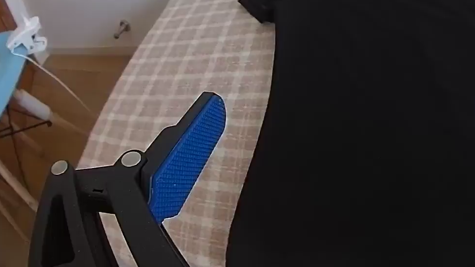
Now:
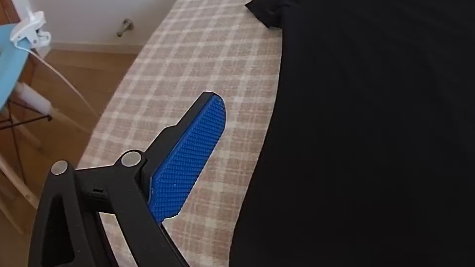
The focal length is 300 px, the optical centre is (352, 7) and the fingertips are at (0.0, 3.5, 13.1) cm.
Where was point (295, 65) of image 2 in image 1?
[289, 60]
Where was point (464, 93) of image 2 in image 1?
[463, 84]
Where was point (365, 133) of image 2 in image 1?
[361, 127]
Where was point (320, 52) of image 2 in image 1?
[314, 45]
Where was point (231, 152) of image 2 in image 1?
[226, 149]
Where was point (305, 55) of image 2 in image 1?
[299, 48]
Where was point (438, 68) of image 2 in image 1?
[435, 57]
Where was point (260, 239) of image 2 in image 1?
[257, 238]
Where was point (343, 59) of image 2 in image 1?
[337, 51]
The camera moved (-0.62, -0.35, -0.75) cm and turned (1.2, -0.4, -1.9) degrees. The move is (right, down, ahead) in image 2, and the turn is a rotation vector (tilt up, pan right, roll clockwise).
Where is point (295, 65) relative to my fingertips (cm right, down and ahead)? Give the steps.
In image 1: (289, 60)
Lens distortion: small
With the camera's turn undone = (289, 60) rotated by (-1.2, 0.4, 1.9) degrees = (289, 64)
Shift in x = 289 - 295 = -6 px, too small to triangulate
Depth by eye ≈ 36.3 cm
Right of the camera ≈ -7.2 cm
Down from the camera ≈ 7.3 cm
Offset = (right, down, depth) - fingertips = (-7.2, 7.3, 36.3) - (0.0, 3.5, 13.1) = (-7.2, 3.8, 23.2) cm
Would the fingertips close on that exact spot? no
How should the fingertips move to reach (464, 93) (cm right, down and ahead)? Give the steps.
In image 1: (463, 84)
Lens distortion: too large to triangulate
Depth by eye ≈ 31.4 cm
Right of the camera ≈ 12.7 cm
Down from the camera ≈ 9.8 cm
Offset = (right, down, depth) - fingertips = (12.7, 9.8, 31.4) - (0.0, 3.5, 13.1) = (12.7, 6.3, 18.3) cm
Would the fingertips close on that exact spot? no
